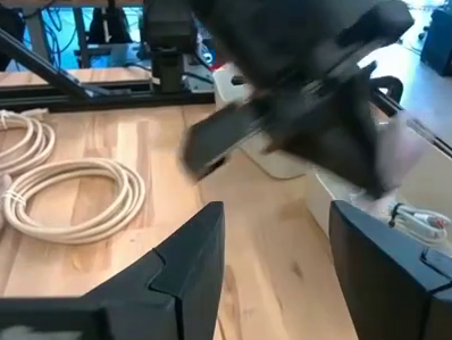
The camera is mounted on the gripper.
Query: I need the distance from the fingertips to the white bin at (281, 165). Use centimeters. Format: JSON
Result: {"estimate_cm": 35.4}
